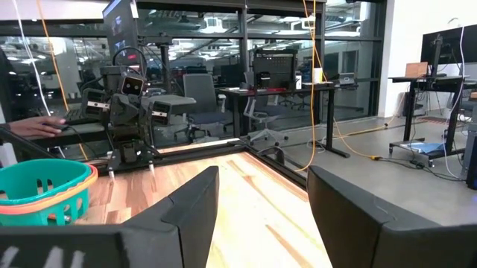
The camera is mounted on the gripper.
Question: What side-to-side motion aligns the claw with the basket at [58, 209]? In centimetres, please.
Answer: 32.1 centimeters left to line up with the basket at [58, 209].

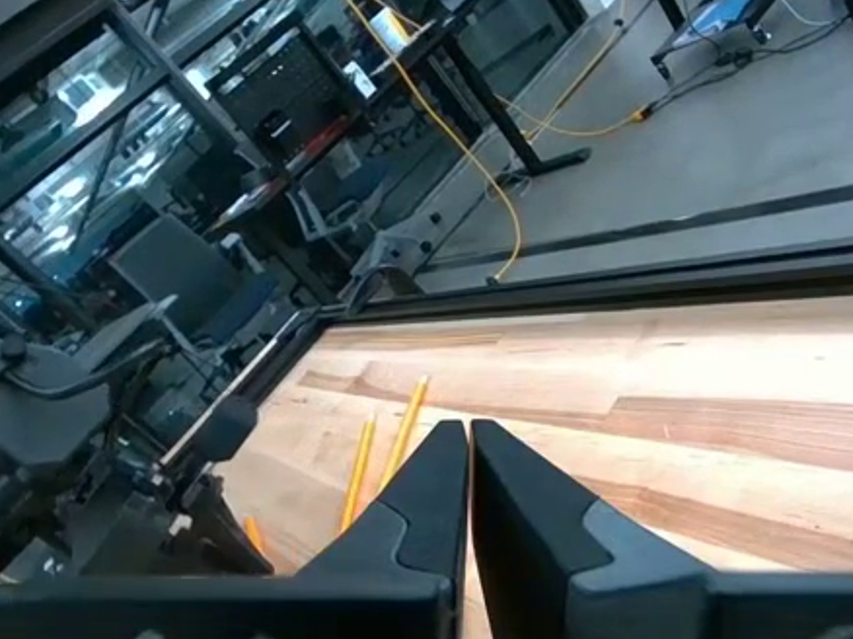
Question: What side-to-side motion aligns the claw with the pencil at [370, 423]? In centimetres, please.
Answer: 4.3 centimeters left to line up with the pencil at [370, 423].

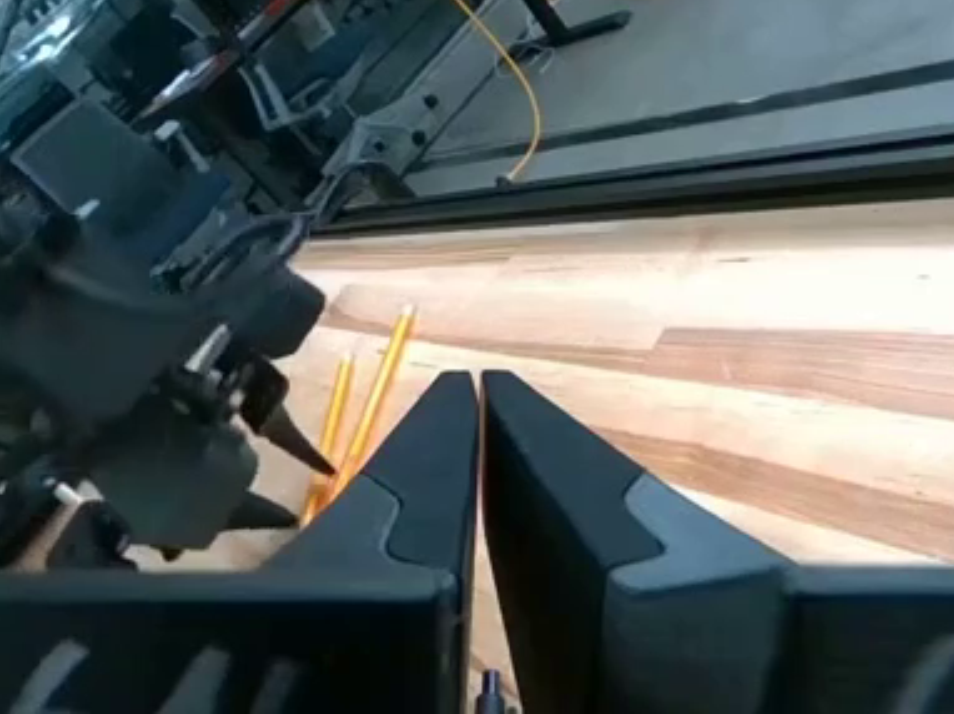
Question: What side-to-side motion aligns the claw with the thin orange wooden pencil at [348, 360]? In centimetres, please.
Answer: 4.7 centimeters left to line up with the thin orange wooden pencil at [348, 360].

